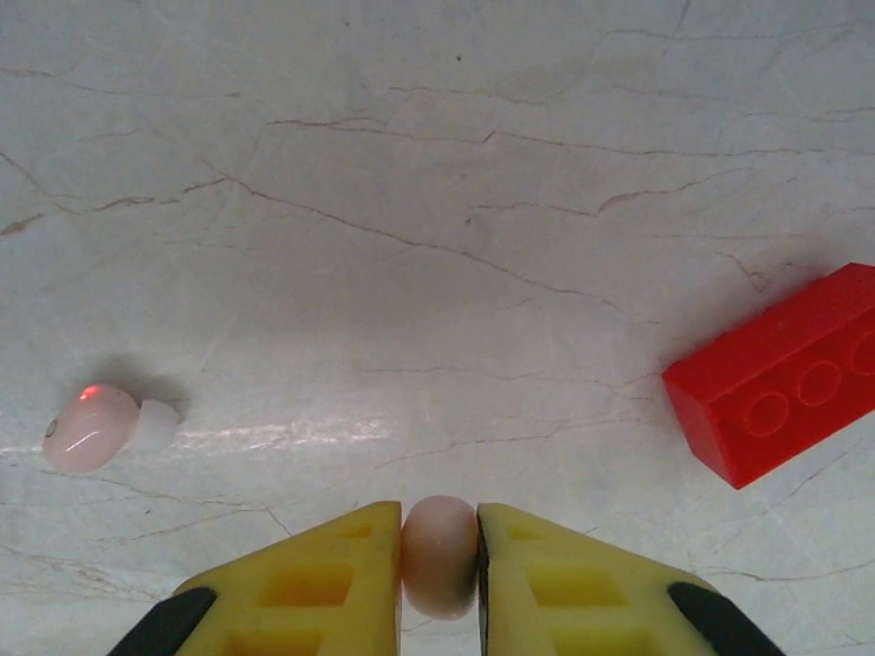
**Question:** Edge to edge, how wide is the pink earbud?
**Answer:** 0.017 m

**Question:** How far away from the viewer does the red brick sit?
**Answer:** 0.134 m

**Question:** What distance is the pink earbud from the camera at?
**Answer:** 0.118 m

